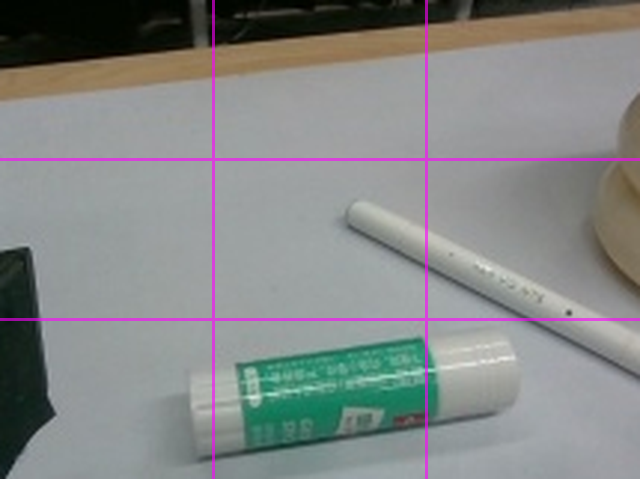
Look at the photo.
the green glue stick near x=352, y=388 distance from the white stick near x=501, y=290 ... 84 mm
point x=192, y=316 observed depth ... 235 mm
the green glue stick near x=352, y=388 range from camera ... 183 mm
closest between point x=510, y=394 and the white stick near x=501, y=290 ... point x=510, y=394
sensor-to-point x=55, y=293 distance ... 242 mm
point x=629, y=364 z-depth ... 217 mm
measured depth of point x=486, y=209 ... 295 mm
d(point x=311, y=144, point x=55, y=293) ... 151 mm
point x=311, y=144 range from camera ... 336 mm
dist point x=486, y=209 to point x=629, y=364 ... 99 mm
